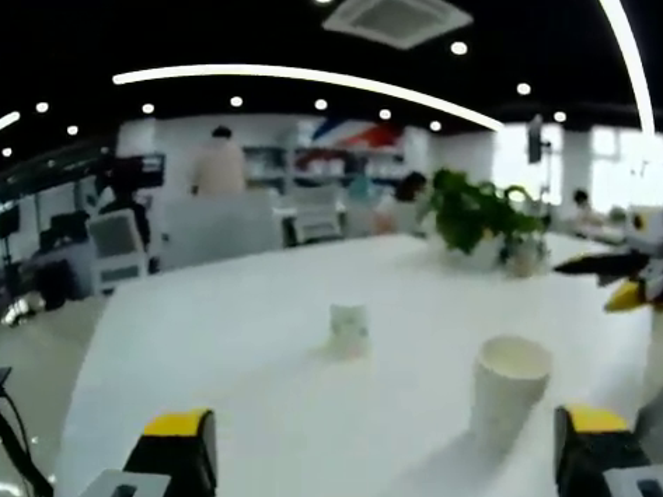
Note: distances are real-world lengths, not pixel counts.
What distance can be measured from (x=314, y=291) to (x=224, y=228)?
58.8 centimetres

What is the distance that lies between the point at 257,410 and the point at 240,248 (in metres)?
0.897

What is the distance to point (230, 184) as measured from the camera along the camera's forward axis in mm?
2380

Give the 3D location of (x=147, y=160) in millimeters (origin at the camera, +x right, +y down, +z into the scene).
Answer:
(-1858, -923, 2487)

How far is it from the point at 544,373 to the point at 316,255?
3.132 feet

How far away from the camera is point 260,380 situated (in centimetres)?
37.7

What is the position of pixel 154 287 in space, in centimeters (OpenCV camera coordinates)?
(-56.6, 10.3, 82.2)

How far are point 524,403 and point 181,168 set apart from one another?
17.714 feet

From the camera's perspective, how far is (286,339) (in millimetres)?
492

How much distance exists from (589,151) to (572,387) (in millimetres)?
5665

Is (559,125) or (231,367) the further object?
(559,125)

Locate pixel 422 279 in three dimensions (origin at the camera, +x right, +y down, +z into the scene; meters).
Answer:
(0.246, 0.082, 0.778)

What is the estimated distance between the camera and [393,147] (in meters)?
6.292

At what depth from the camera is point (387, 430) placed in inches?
10.71

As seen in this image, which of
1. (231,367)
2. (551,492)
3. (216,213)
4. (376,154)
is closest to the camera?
(551,492)

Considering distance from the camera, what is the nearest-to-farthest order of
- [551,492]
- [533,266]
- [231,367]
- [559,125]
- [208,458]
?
[208,458], [551,492], [231,367], [533,266], [559,125]

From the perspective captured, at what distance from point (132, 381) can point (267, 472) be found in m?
0.286

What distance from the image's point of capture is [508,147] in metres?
4.964

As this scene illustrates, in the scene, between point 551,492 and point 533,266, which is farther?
point 533,266

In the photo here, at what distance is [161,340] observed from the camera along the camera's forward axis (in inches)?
19.23

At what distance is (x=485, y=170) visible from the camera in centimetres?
544.9

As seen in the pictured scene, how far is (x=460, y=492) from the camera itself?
0.177 metres
